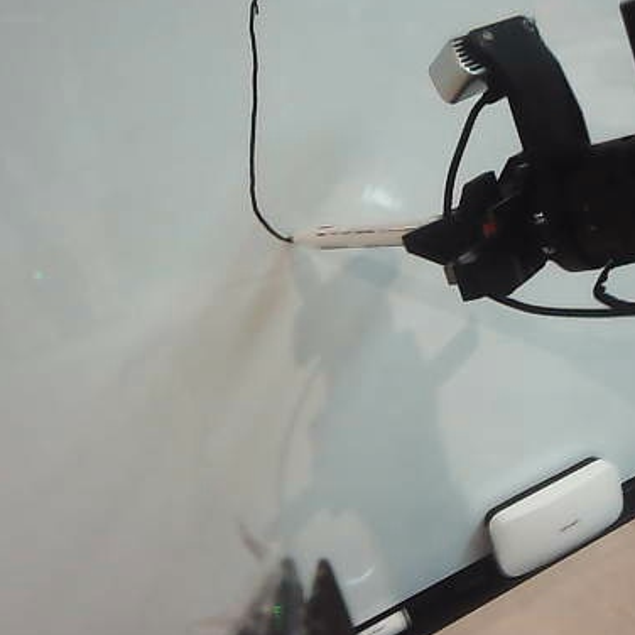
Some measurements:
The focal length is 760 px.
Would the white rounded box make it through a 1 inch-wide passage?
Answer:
nope
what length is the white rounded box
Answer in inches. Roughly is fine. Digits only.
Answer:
5
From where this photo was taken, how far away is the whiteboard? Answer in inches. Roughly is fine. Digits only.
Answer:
18
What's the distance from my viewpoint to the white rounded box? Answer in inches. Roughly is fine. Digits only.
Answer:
26
